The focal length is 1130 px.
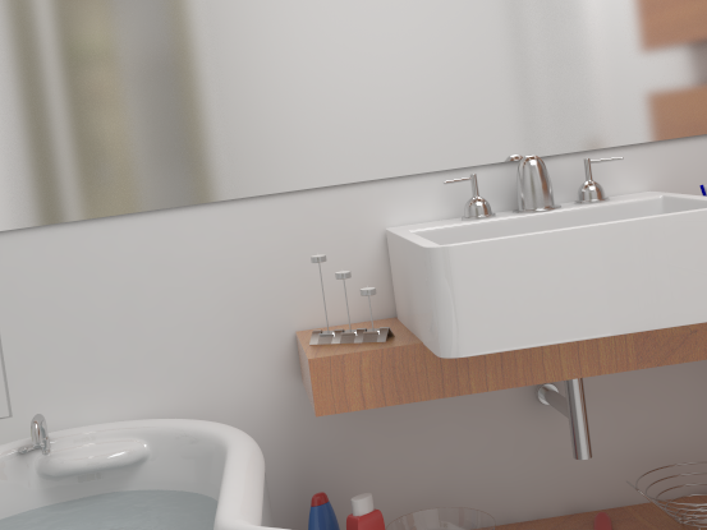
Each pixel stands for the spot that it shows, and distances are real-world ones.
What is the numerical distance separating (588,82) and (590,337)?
77cm

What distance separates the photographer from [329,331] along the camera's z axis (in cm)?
254

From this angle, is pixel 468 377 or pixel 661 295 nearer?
pixel 661 295

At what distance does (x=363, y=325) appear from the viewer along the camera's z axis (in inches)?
106

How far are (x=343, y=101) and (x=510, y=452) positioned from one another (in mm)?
943

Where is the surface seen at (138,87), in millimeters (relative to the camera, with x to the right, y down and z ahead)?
(-501, -415, 2604)

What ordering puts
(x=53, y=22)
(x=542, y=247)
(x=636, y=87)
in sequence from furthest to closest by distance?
(x=636, y=87) → (x=53, y=22) → (x=542, y=247)

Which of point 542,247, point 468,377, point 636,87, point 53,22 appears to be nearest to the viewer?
point 542,247

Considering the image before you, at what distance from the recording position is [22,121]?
2.58 m

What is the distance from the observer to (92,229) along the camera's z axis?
104 inches

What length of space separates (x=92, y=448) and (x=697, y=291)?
133 cm

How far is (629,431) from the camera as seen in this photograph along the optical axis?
2844 mm

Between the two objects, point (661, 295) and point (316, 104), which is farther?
point (316, 104)

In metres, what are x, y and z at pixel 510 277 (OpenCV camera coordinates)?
(0.30, 0.02, 2.20)

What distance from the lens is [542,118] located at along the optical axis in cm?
273

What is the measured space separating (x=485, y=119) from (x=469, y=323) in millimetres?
693

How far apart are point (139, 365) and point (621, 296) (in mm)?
1129

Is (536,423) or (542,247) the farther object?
(536,423)

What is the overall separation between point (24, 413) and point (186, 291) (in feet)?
1.56

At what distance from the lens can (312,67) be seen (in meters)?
2.65

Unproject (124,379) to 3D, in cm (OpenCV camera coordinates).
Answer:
(-54, 27, 268)

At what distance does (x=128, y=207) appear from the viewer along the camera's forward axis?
8.63 feet

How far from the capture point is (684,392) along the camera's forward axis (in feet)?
9.36
